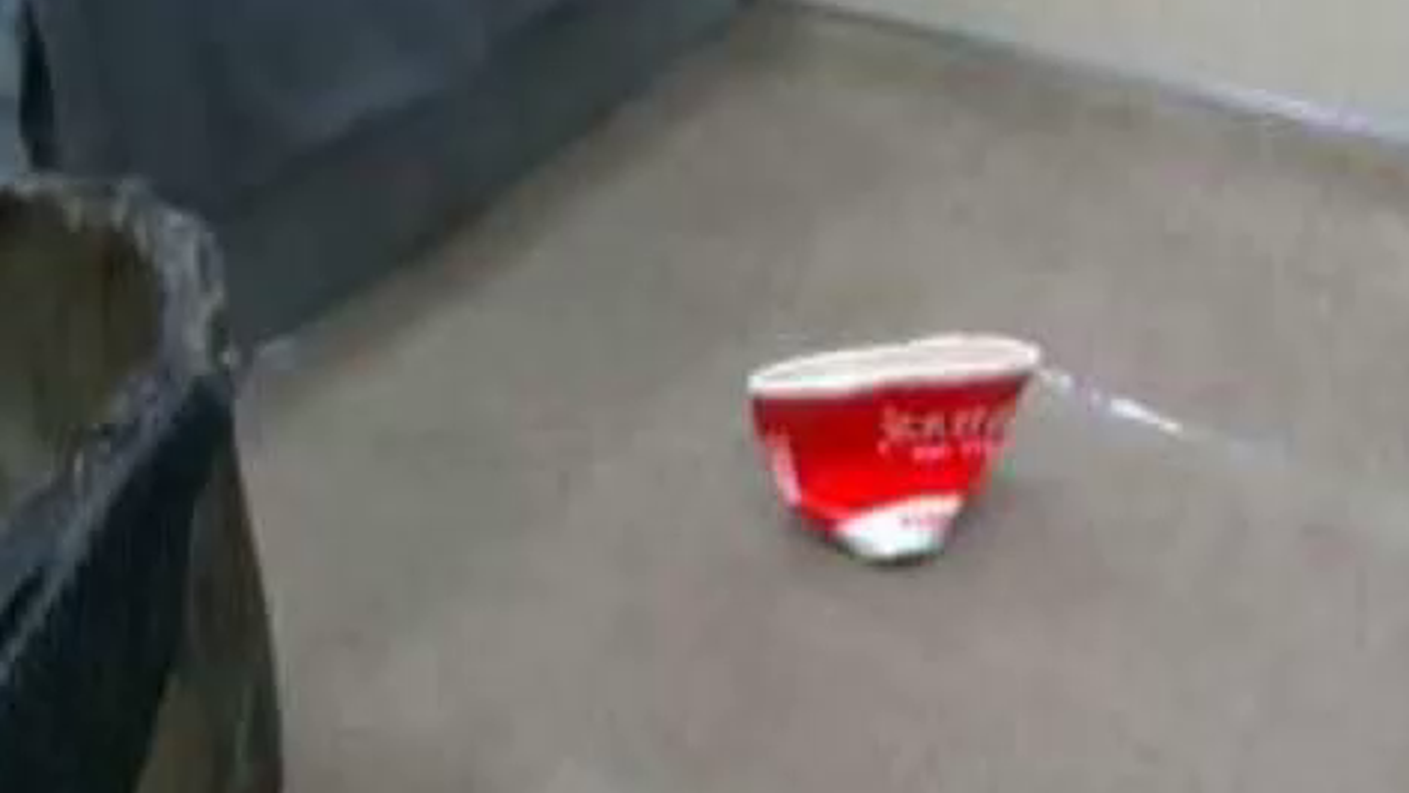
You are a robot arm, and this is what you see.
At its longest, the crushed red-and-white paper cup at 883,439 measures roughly 14 cm.
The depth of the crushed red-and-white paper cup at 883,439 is 82 cm.
